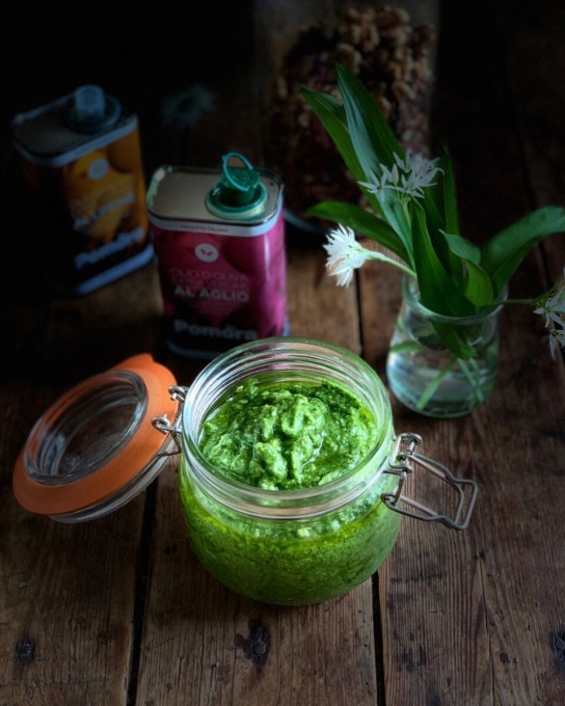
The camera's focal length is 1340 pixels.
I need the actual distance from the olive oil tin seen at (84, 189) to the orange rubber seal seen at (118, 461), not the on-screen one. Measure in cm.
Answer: ~19.0 centimeters
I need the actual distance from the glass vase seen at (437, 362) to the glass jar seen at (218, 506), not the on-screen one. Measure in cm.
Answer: ~16.7 centimeters
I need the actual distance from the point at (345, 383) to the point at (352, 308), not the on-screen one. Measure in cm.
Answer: ~13.7 centimeters
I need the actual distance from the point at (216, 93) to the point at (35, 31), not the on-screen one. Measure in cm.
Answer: ~14.0 centimeters
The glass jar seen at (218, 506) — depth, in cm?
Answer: About 60.7 centimeters.
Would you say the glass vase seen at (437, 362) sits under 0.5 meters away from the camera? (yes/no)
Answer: No.
